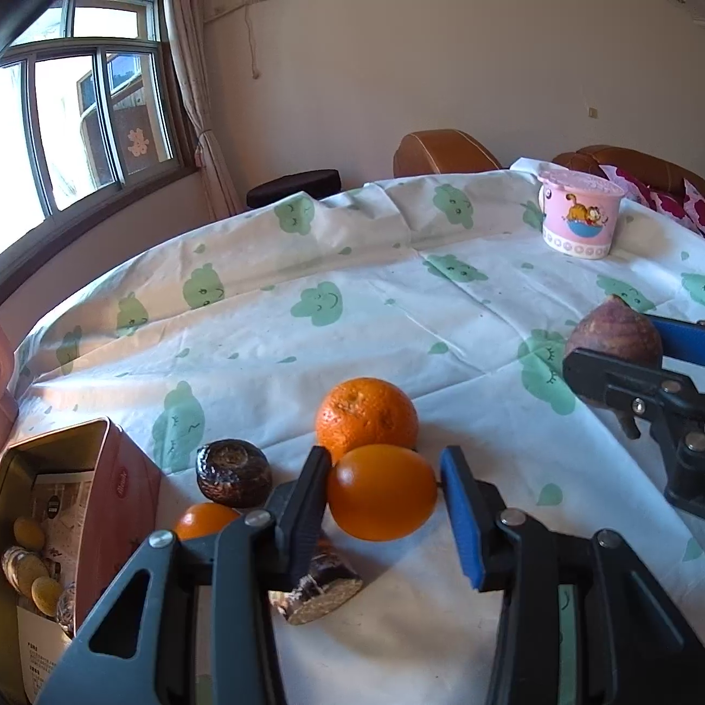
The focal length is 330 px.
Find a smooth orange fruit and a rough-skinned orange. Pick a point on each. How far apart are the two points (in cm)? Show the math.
Smooth orange fruit: at (382, 497), depth ~ 9.8 cm
Rough-skinned orange: at (366, 415), depth ~ 13.6 cm
Difference in the image plane ~ 2.2 cm
Depth difference = 13.6 - 9.8 = 3.8 cm
Distance = sqrt(difference in the image plane**2 + depth difference**2) = sqrt(2.2**2 + 3.8**2) = 4.4 cm
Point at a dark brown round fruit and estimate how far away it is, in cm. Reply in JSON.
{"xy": [232, 473], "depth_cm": 13.1}
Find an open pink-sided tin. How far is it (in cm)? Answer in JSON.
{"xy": [129, 478], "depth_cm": 12.6}
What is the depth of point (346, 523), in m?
0.100
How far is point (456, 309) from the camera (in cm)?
23.4
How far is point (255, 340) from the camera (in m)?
0.241
